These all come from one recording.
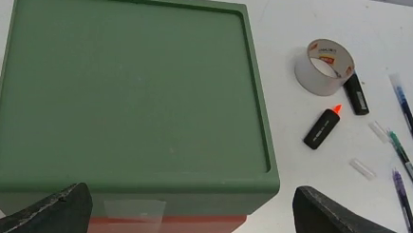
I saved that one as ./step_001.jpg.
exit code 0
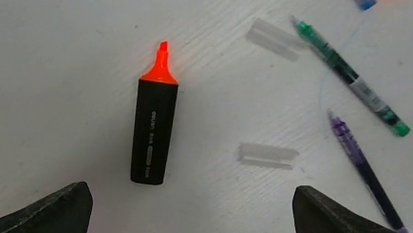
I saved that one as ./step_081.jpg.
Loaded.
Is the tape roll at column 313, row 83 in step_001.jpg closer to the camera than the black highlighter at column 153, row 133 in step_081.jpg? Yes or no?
No
